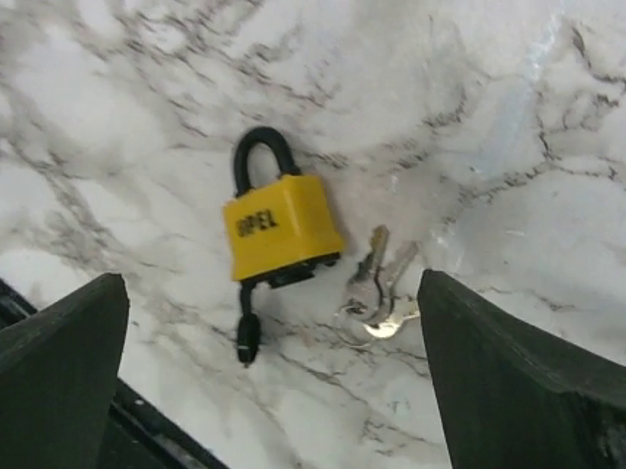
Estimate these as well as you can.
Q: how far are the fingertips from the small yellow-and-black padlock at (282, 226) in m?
Approximately 0.078 metres.
